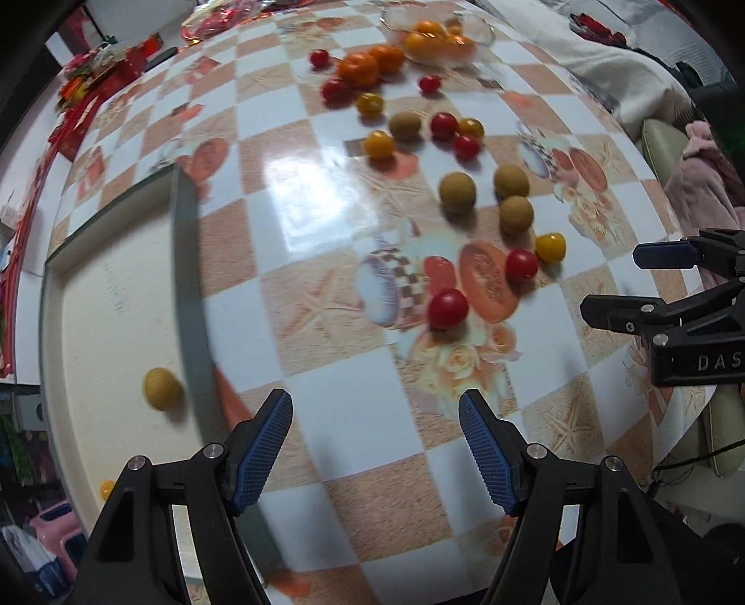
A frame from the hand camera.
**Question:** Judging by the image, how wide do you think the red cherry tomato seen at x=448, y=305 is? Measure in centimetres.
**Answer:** 2.4 centimetres

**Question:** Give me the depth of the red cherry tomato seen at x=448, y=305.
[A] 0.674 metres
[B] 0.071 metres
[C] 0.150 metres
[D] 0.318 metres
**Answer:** [C]

